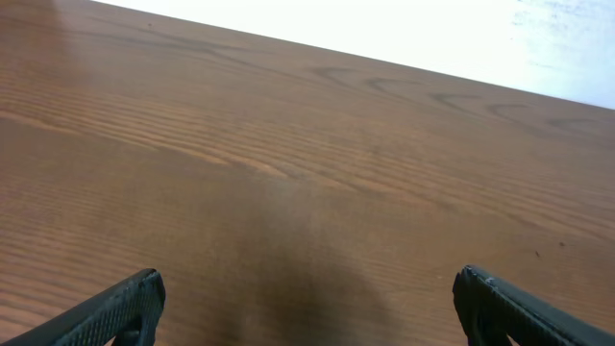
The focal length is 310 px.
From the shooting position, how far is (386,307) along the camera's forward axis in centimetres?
24.0

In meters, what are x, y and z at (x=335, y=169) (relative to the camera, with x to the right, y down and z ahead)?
(0.028, -0.004, 0.344)

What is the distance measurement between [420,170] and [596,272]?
0.189m

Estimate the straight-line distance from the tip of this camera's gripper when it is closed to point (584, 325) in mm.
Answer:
65

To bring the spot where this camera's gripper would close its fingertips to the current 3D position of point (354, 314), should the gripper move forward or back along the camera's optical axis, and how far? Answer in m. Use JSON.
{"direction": "forward", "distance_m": 0.137}

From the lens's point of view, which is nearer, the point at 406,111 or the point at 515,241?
the point at 515,241

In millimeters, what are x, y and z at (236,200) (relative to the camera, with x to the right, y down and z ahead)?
(-69, 25, 293)

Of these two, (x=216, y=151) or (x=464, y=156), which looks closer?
(x=216, y=151)

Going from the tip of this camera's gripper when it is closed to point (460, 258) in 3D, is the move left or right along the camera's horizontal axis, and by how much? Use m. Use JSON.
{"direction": "right", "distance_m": 0.139}

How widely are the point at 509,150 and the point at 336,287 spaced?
0.338 meters

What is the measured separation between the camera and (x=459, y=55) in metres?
0.563

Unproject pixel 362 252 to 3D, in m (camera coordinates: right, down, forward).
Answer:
(0.046, 0.069, 0.273)

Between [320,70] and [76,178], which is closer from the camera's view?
[76,178]

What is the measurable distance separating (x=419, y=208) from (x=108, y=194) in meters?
0.297

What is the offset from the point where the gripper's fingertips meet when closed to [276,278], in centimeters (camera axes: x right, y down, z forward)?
(-2.6, 4.8, 14.9)

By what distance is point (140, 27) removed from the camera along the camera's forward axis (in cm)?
52.8

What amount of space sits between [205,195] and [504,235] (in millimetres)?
298

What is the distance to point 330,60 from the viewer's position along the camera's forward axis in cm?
55.0

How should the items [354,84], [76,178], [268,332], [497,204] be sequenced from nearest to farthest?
1. [268,332]
2. [76,178]
3. [497,204]
4. [354,84]

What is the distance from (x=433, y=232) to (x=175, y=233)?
0.236m

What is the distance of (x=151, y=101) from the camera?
0.382 metres

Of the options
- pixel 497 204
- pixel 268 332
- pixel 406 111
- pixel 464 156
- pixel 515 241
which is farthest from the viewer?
pixel 406 111

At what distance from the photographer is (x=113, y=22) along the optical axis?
0.527m

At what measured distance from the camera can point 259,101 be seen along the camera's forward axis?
1.371ft

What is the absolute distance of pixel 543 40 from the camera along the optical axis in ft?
1.732

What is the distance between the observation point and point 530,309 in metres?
0.066

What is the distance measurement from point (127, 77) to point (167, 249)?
11.15 inches
